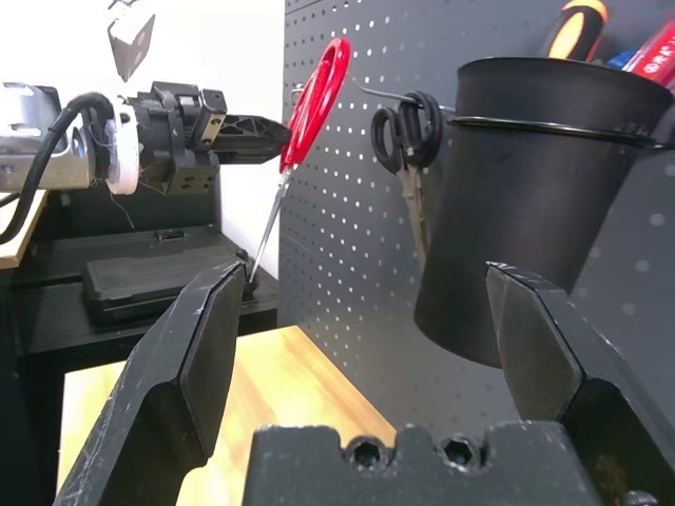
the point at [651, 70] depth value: 16.5cm
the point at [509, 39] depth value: 26.7cm
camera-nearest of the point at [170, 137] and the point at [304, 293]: The point at [170, 137]
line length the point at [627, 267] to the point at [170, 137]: 26.3cm
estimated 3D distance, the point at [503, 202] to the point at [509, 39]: 16.4cm
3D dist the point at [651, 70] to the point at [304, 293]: 45.5cm
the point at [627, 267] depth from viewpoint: 21.9cm
